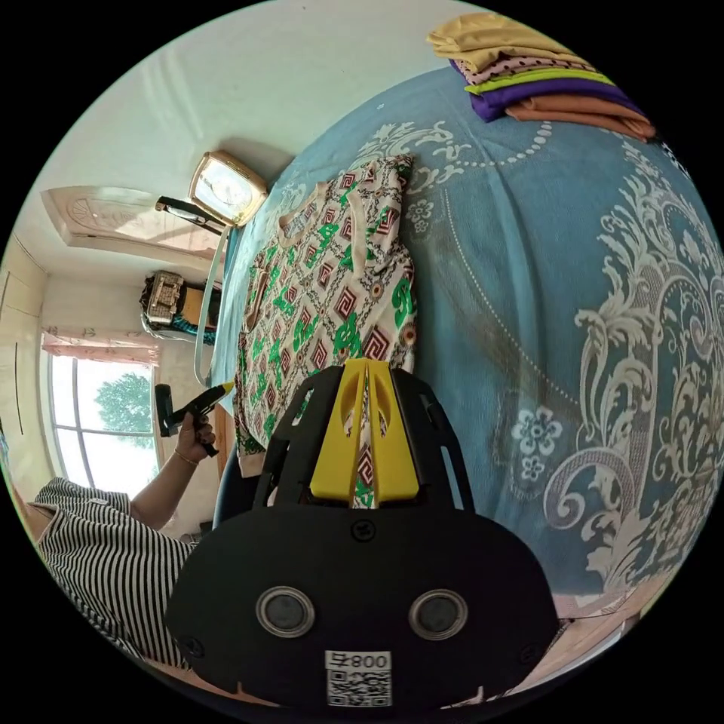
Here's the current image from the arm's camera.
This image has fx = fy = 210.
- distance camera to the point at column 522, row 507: 11 cm.
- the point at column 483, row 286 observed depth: 16 cm.
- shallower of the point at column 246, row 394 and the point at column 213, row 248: The point at column 246, row 394.
